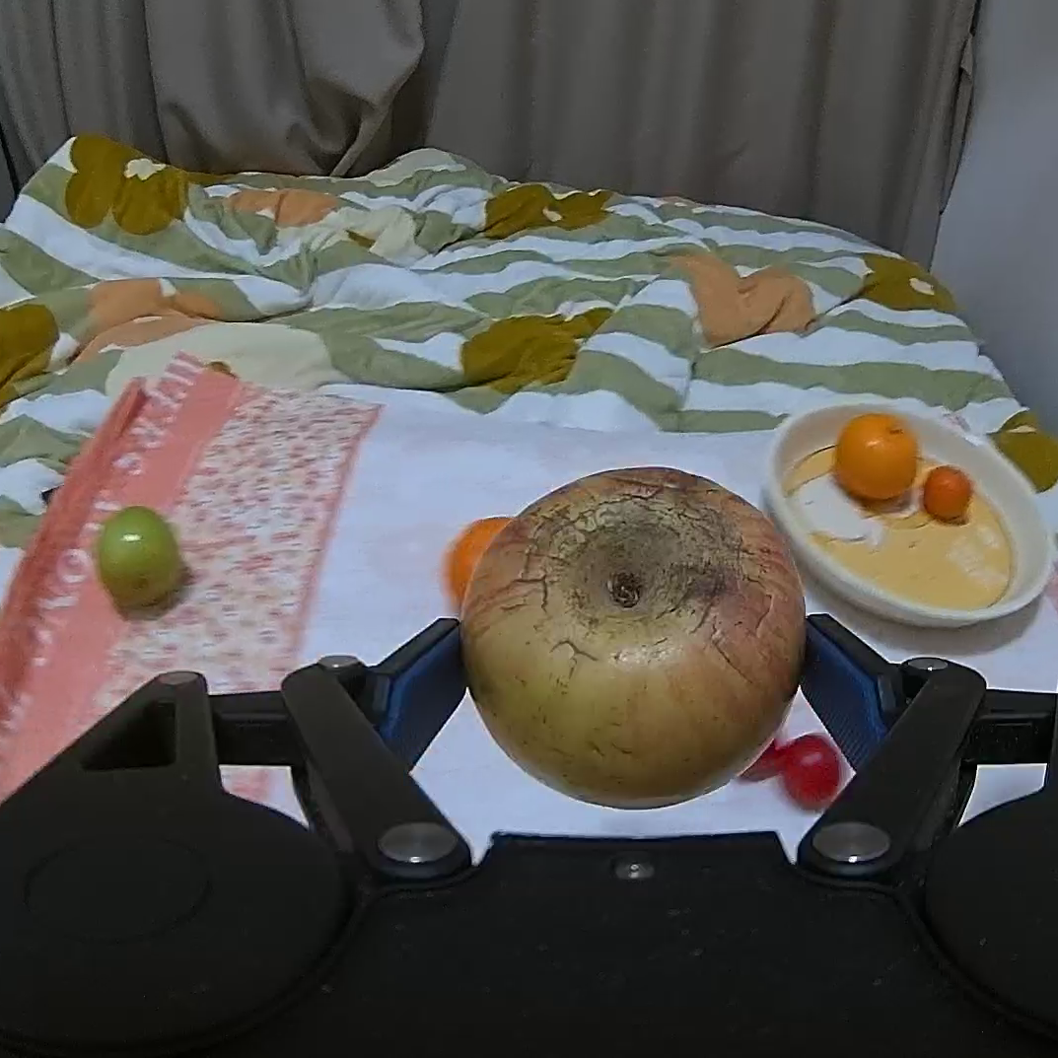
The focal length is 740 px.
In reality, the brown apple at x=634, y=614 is 64 mm wide.
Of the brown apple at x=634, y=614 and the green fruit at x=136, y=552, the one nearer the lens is the brown apple.
